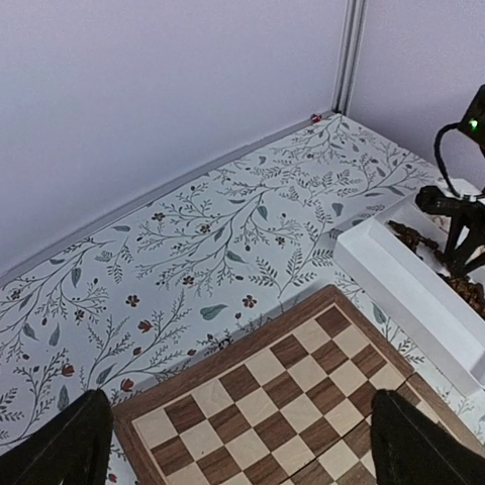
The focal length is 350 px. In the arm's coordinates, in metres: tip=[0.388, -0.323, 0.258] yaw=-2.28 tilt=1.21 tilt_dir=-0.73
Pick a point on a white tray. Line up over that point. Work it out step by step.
White tray: pixel (468, 351)
Going straight down, the gripper lands at: (233, 472)
Error right in the image ≈ 0.291 m
Error up in the image ≈ 0.112 m
Image right, in the arm's axes = (cos(yaw), sin(yaw)) = (cos(-2.28), sin(-2.28)) = (-0.651, -0.759)
Image up, in the arm's axes = (-sin(yaw), cos(yaw)) = (0.759, -0.651)
Move = error right × image right + error up × image up = 0.291 × (-0.651, -0.759) + 0.112 × (0.759, -0.651) = (-0.104, -0.294) m
Goal = tip + move = (0.388, -0.323) + (-0.104, -0.294) = (0.284, -0.617) m
Length of the move = √((-0.104)² + (-0.294)²) = 0.312 m
Lined up already (within 0.02 m)? 0.312 ≥ 0.02, so no
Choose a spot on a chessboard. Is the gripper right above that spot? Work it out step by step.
Chessboard: pixel (273, 409)
Going straight down, the gripper lands at: (233, 472)
Error right in the image ≈ 0.037 m
Error up in the image ≈ 0.061 m
Image right, in the arm's axes = (cos(yaw), sin(yaw)) = (cos(-2.28), sin(-2.28)) = (-0.651, -0.759)
Image up, in the arm's axes = (-sin(yaw), cos(yaw)) = (0.759, -0.651)
Move = error right × image right + error up × image up = 0.037 × (-0.651, -0.759) + 0.061 × (0.759, -0.651) = (0.022, -0.068) m
Goal = tip + move = (0.388, -0.323) + (0.022, -0.068) = (0.410, -0.391) m
Length of the move = √(0.022² + (-0.068)²) = 0.071 m
Lined up (within 0.02 m)? 0.071 ≥ 0.02, so no
